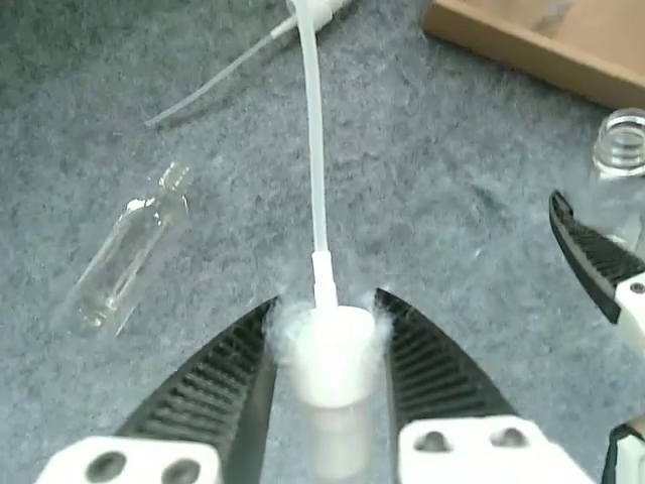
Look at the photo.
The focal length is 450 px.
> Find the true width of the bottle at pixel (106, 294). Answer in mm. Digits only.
36
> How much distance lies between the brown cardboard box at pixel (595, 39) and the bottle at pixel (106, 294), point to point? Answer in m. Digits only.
0.325
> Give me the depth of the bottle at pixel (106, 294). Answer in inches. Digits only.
11.1
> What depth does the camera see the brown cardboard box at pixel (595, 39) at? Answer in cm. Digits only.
25.8
